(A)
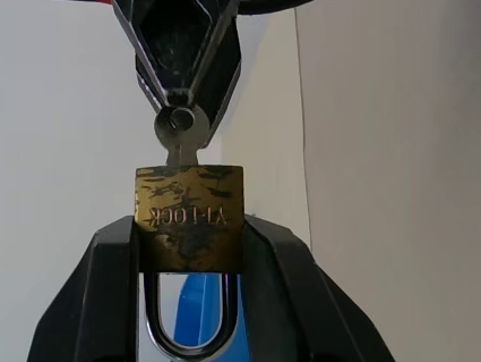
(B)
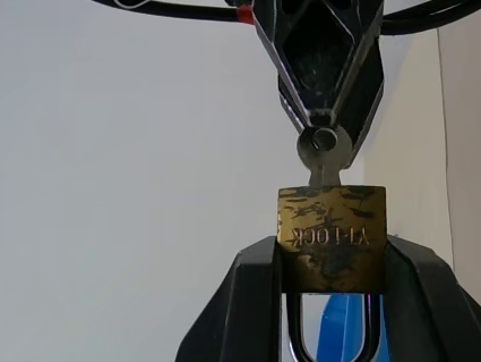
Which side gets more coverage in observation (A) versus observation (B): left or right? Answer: right
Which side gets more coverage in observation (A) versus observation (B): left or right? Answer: right
